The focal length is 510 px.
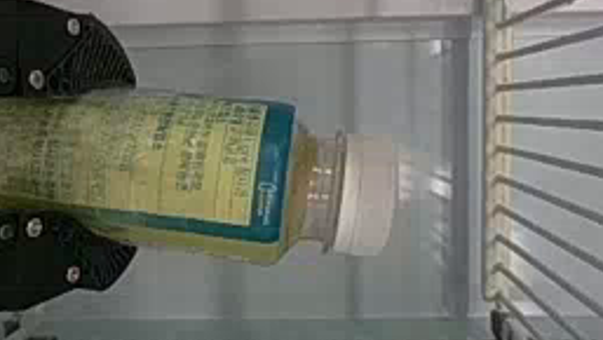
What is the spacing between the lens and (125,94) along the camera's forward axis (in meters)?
0.157

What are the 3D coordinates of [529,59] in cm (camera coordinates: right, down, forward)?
(13.9, -6.7, 30.8)

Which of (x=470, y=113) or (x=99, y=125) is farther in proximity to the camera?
(x=470, y=113)

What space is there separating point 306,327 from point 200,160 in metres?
0.207

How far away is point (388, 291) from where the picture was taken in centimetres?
33.7

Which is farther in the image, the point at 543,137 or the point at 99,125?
the point at 543,137

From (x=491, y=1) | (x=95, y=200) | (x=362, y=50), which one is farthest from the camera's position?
(x=362, y=50)

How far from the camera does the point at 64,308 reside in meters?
0.336

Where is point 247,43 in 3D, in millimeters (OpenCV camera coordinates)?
(-34, -79, 314)

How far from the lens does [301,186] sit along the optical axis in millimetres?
154

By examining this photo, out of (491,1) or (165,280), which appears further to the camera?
(165,280)

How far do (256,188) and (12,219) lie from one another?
0.210ft

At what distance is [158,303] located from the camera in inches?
13.34

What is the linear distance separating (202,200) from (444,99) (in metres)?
0.219

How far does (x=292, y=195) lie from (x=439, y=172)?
0.656 ft

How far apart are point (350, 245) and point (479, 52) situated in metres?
0.200

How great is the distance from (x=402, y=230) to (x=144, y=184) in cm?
22.1

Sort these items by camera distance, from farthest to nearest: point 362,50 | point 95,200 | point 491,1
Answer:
1. point 362,50
2. point 491,1
3. point 95,200

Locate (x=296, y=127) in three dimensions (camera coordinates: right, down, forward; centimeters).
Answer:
(-0.1, -1.3, 15.5)

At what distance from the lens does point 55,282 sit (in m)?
0.145

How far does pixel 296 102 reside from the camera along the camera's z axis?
322 mm

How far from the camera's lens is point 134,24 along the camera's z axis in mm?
301

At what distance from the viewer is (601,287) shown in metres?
0.325
